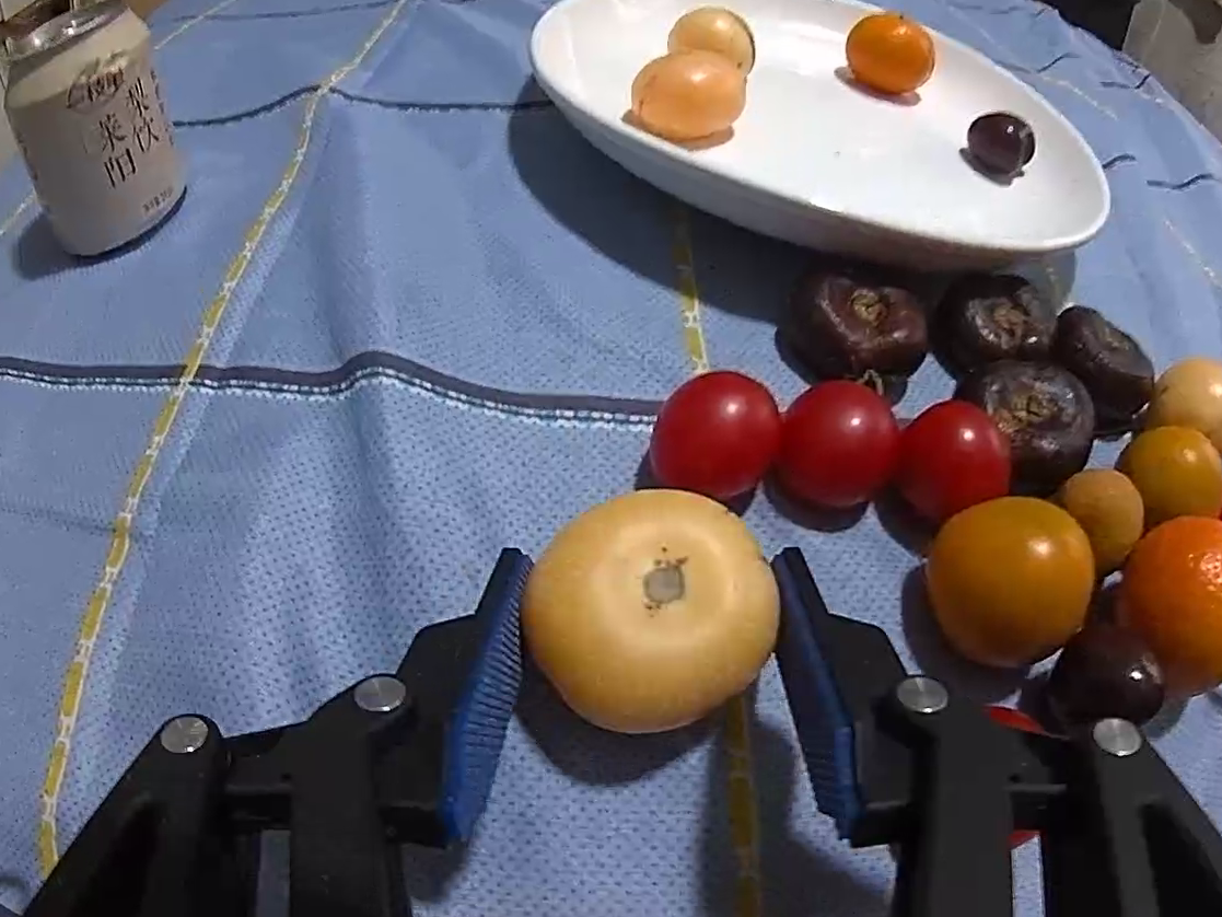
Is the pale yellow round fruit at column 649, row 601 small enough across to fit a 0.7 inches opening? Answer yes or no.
No
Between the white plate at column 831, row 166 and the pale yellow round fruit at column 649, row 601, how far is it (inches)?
8.2 inches
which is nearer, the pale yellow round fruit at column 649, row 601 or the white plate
The pale yellow round fruit
